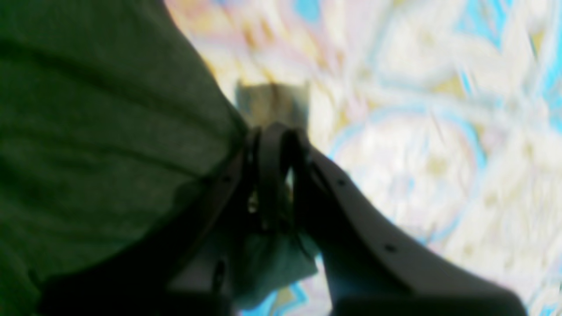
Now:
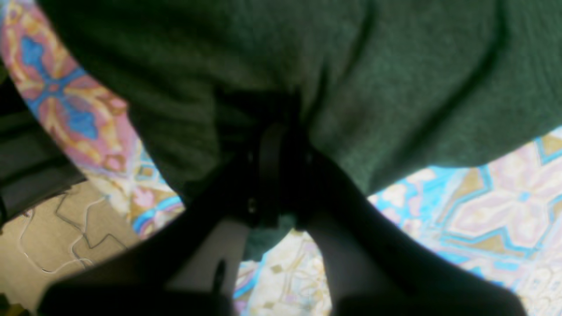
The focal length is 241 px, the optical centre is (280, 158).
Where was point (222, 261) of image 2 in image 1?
on the gripper
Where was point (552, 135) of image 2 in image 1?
hidden
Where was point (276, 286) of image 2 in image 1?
out of view
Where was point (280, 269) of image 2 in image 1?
out of view
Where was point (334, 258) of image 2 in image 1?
on the gripper
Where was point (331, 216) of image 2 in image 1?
on the gripper
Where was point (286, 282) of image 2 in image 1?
out of view
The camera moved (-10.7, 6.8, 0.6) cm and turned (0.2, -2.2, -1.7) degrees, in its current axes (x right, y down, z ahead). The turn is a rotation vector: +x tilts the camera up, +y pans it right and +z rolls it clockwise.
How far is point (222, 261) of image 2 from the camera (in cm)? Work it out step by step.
Match in image 1: it moves with the camera, so can't triangulate
Depth by eye ≈ 7.3 cm
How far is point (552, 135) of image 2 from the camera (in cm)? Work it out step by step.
Match in image 1: hidden, so can't triangulate
Depth by eye ≈ 12.7 cm
